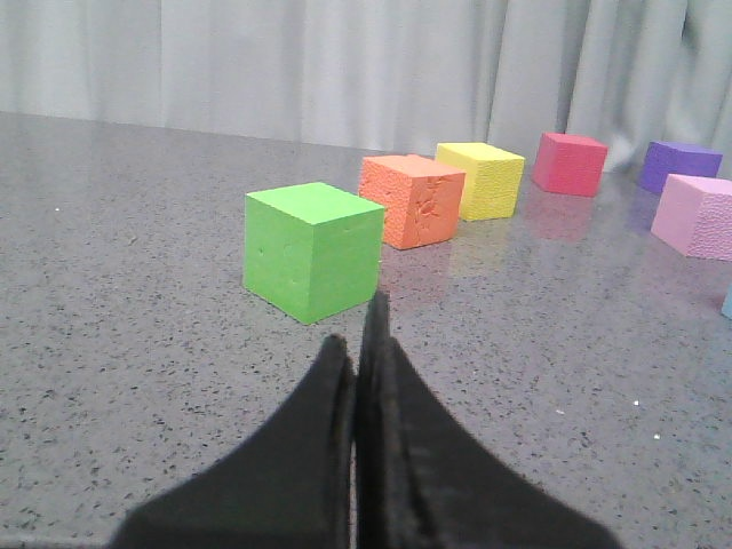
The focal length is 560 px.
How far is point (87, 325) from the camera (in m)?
0.294
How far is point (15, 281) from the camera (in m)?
0.328
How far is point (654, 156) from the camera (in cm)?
72.0
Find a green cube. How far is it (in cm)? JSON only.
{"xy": [313, 235], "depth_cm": 29.9}
